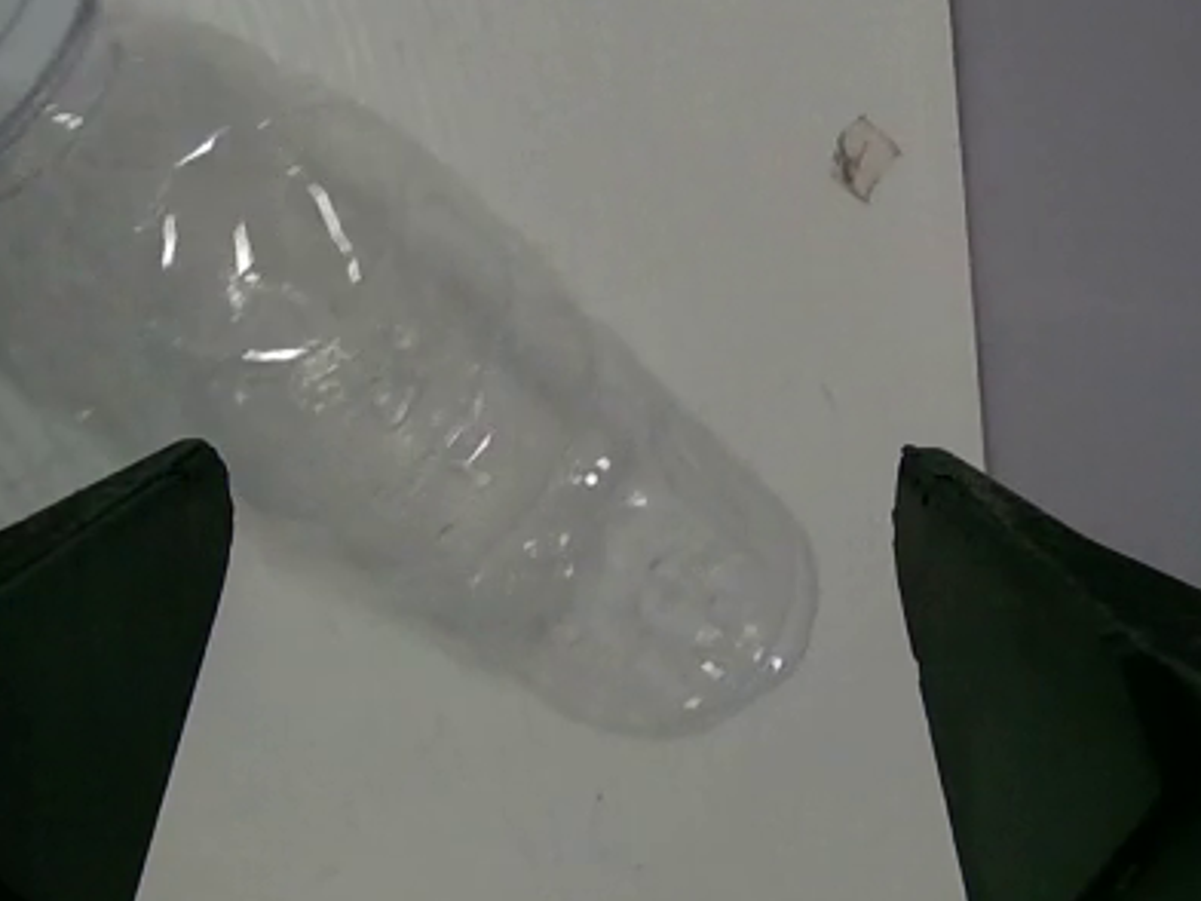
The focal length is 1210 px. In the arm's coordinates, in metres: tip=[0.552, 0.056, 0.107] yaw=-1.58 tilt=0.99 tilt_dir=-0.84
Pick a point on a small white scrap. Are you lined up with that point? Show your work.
Small white scrap: pixel (862, 154)
Where the gripper would land if it went straight down: (192, 340)
Offset right in the picture ≈ 0.200 m
Offset up in the picture ≈ 0.013 m
Picture right, in the arm's axes = (cos(yaw), sin(yaw)) = (cos(-1.58), sin(-1.58)) = (-0.009, -1.000)
Picture up, in the arm's axes = (-sin(yaw), cos(yaw)) = (1.000, -0.009)
Move = offset right * picture right + offset up * picture up = 0.200 * (-0.009, -1.000) + 0.013 * (1.000, -0.009) = (0.011, -0.200) m
Target = tip + move = (0.552, 0.056) + (0.011, -0.200) = (0.563, -0.144) m
Distance to move = sqrt(0.011^2 + (-0.200)^2) = 0.200 m
Lined up (within 0.02 m)? 0.200 >= 0.02, so no
